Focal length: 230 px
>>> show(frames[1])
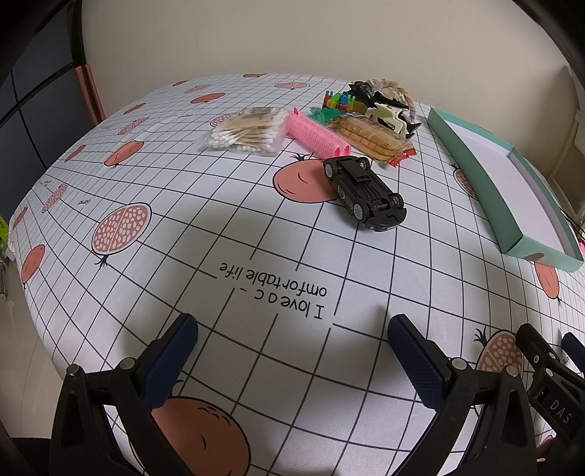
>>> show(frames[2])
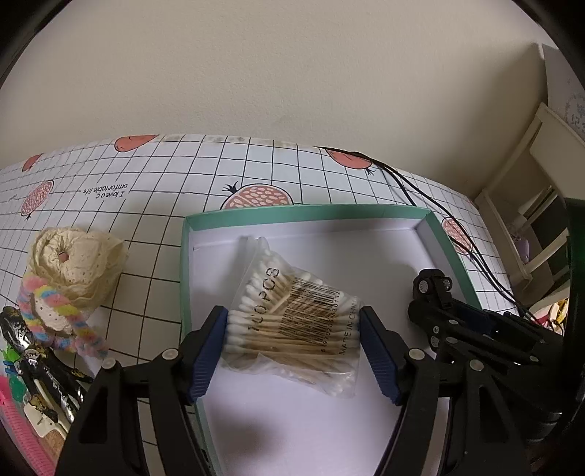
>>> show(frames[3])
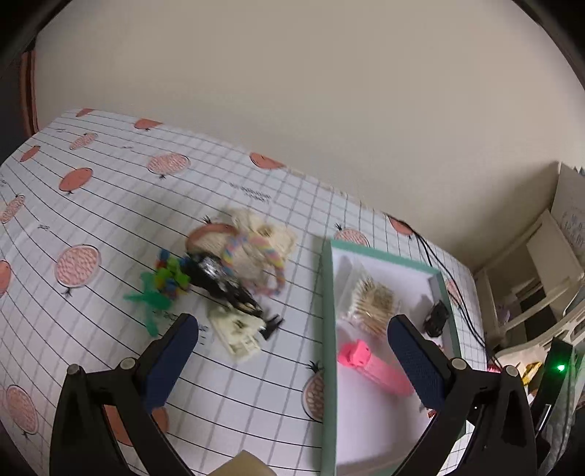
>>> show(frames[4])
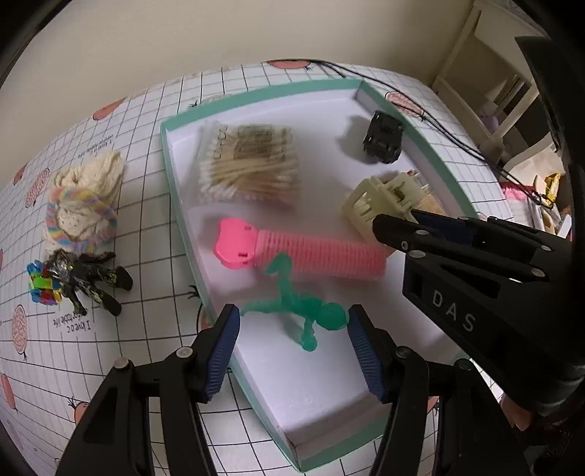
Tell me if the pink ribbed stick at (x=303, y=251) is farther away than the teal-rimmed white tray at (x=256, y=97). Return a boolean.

False

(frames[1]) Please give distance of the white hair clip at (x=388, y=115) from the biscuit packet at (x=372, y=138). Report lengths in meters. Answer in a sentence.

Going straight from the white hair clip at (x=388, y=115) to the biscuit packet at (x=372, y=138) covers 0.049 m.

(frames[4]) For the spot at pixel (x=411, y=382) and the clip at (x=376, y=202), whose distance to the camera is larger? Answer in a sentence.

Of the spot at pixel (x=411, y=382) and the clip at (x=376, y=202), the more distant from the viewpoint is the clip at (x=376, y=202).

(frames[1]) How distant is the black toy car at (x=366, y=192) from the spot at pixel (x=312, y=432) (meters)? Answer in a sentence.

The black toy car at (x=366, y=192) lies at a distance from the spot at pixel (x=312, y=432) of about 0.141 m.

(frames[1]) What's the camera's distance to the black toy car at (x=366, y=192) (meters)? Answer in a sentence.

The camera sees the black toy car at (x=366, y=192) at a depth of 0.136 m.

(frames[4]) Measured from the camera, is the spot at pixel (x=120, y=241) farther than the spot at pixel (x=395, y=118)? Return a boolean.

False

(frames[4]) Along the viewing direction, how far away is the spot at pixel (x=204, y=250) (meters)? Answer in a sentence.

The spot at pixel (x=204, y=250) is at a depth of 0.151 m.

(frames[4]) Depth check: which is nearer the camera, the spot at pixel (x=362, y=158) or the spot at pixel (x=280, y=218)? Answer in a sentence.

Comparing the spot at pixel (x=362, y=158) with the spot at pixel (x=280, y=218), the nearer to the camera is the spot at pixel (x=280, y=218).

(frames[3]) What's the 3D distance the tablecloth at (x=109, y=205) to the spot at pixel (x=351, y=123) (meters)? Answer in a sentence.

The estimated distance from the spot at pixel (x=351, y=123) to the tablecloth at (x=109, y=205) is 0.417 m.

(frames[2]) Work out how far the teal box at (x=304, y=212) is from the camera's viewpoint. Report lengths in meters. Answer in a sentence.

The picture puts the teal box at (x=304, y=212) at a depth of 0.166 m.

